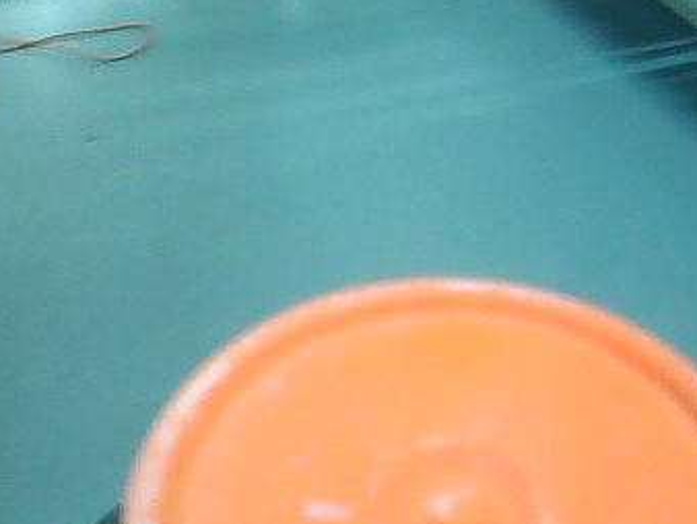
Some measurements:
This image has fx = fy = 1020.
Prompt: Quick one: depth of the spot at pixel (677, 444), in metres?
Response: 0.092 metres

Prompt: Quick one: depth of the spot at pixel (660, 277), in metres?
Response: 1.775 metres

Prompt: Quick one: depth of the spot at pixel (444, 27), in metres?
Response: 2.555 metres

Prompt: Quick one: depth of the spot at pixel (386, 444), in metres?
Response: 0.095 metres

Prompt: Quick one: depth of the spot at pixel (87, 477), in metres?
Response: 1.463 metres

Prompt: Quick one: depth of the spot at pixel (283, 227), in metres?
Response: 1.918 metres

